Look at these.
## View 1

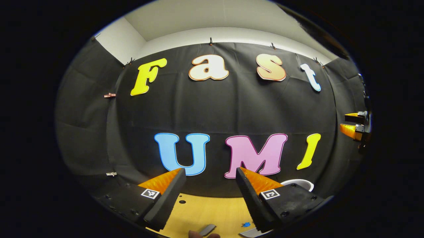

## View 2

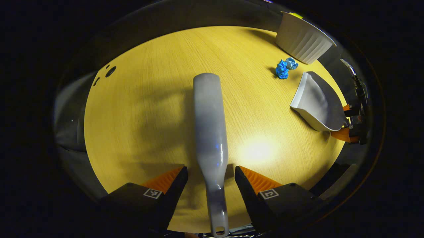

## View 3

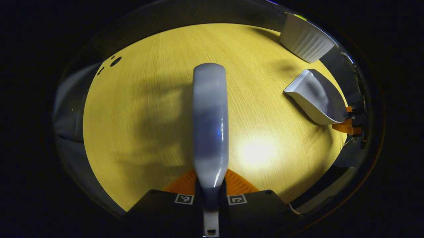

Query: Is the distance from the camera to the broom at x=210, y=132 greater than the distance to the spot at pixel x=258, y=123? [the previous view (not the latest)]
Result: nope
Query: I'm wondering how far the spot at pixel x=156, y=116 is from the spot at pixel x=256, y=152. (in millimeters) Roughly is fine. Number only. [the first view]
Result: 596
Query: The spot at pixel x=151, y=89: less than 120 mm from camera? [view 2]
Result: nope
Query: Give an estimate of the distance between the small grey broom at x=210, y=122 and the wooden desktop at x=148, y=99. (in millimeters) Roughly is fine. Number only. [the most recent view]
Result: 120
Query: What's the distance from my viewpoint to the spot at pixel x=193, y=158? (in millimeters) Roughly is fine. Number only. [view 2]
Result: 144
